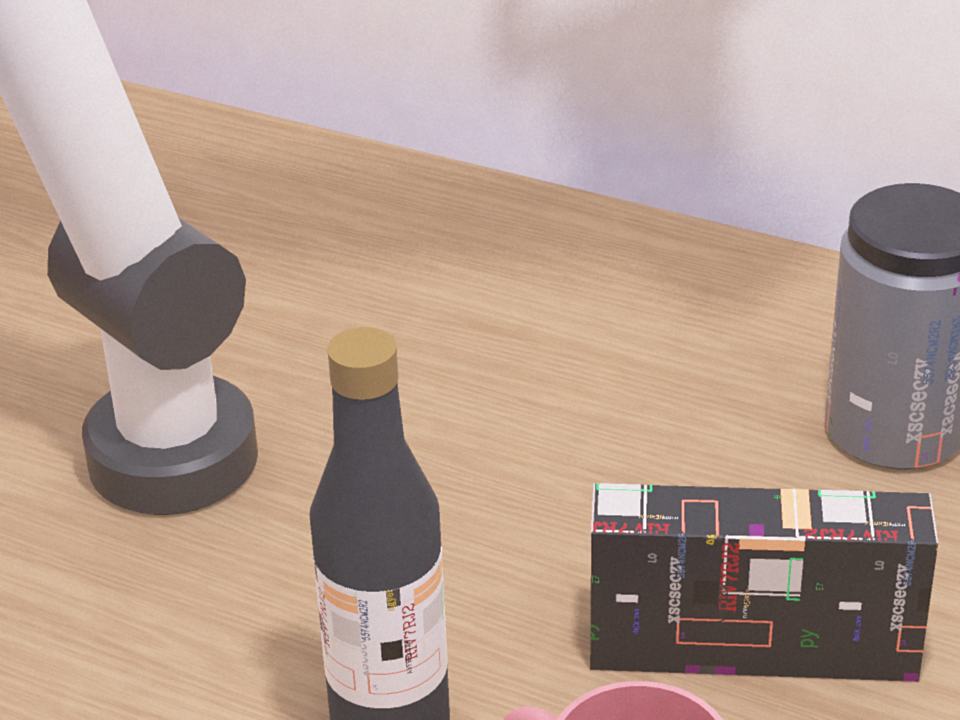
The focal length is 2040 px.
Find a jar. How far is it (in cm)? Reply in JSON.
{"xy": [898, 329], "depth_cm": 110.7}
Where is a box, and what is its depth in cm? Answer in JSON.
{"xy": [761, 581], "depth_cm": 100.1}
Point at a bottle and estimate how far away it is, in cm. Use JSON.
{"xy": [377, 548], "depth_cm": 91.6}
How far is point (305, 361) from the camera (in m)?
1.270
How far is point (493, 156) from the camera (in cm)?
153.5
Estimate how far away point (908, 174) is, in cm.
137.8
